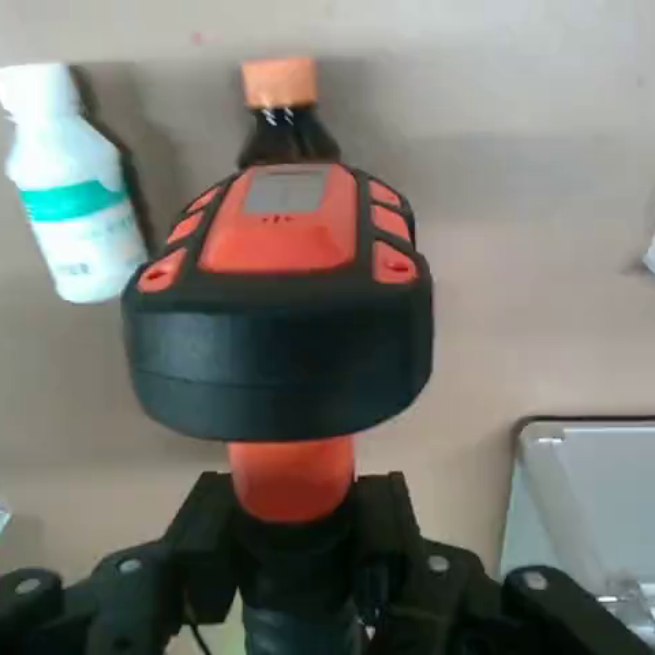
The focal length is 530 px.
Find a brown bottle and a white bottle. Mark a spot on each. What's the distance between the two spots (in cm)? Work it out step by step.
Brown bottle: pixel (291, 135), depth ≈ 21.1 cm
White bottle: pixel (63, 167), depth ≈ 21.6 cm
Gap in the image plane ≈ 9.5 cm
Depth gap = 21.6 - 21.1 = 0.5 cm
Distance = sqrt(gap in the image plane^2 + depth gap^2) = sqrt(9.5^2 + 0.5^2) = 9.5 cm
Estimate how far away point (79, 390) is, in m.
0.33
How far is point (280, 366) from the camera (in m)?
0.08
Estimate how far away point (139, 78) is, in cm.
23.4
